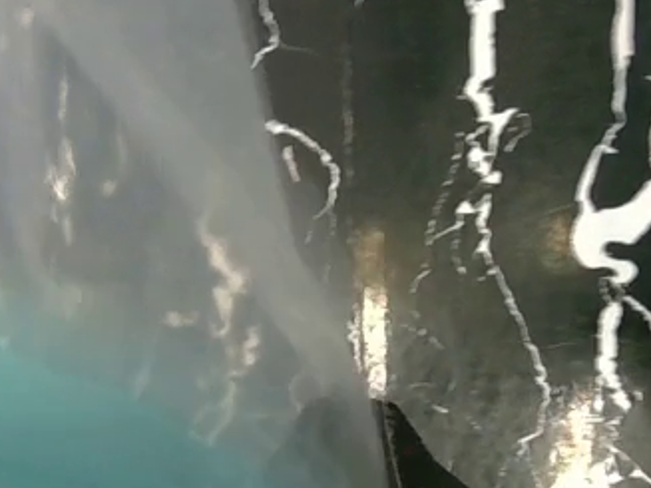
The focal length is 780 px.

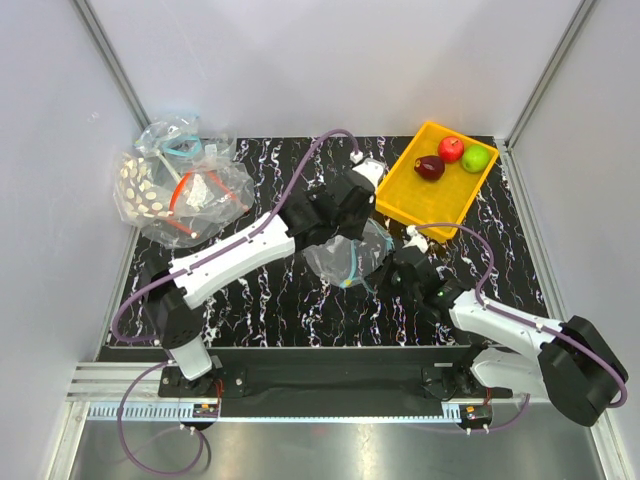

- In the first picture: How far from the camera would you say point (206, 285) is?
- Maybe 263 mm.
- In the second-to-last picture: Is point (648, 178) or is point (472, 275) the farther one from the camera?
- Point (472, 275) lies farther out.
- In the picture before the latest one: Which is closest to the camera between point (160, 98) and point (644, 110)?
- It's point (644, 110).
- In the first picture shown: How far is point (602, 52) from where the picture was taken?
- Around 180 mm.
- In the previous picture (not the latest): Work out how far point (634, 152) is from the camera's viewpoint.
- The camera is 176 mm from point (634, 152).
